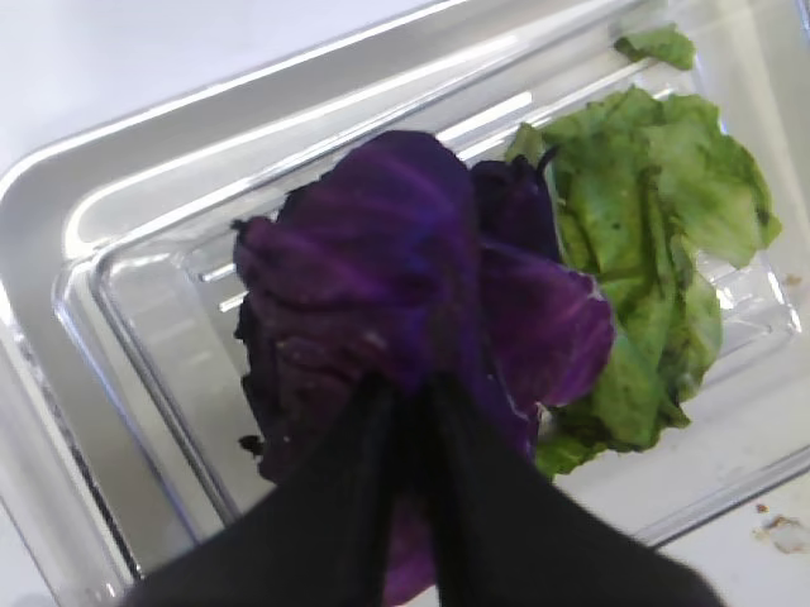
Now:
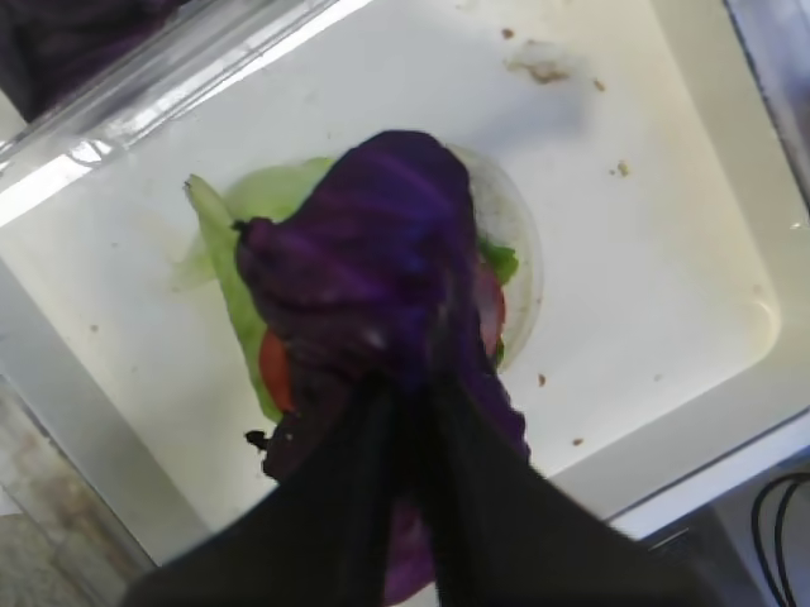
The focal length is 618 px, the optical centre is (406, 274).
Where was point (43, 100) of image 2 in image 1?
hidden
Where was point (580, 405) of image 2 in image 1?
out of view
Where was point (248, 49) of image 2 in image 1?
hidden
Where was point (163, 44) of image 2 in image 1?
hidden
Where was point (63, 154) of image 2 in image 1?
hidden
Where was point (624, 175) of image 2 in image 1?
out of view
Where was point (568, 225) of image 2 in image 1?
out of view
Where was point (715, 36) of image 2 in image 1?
out of view
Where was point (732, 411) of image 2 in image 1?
out of view
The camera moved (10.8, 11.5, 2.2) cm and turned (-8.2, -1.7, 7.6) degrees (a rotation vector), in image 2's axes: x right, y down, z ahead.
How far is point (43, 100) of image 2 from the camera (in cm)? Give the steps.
In image 1: hidden, so can't triangulate
Depth ≈ 18.8 cm
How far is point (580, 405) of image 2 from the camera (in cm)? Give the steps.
In image 1: out of view, so can't triangulate
Depth ≈ 24.2 cm
